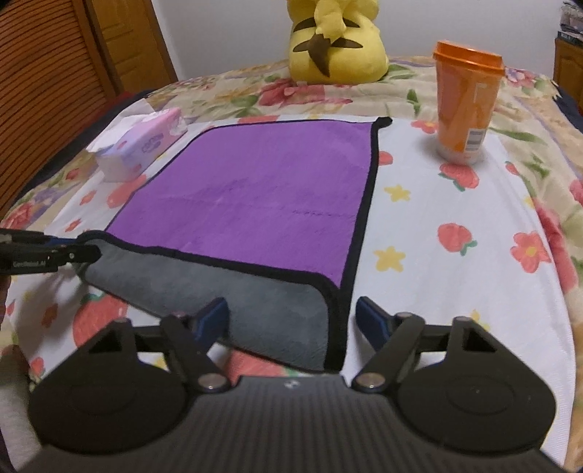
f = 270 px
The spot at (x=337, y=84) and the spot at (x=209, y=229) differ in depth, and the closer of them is the spot at (x=209, y=229).
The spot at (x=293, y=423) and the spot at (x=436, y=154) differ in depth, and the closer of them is the spot at (x=293, y=423).
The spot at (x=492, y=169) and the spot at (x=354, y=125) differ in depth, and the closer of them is the spot at (x=492, y=169).
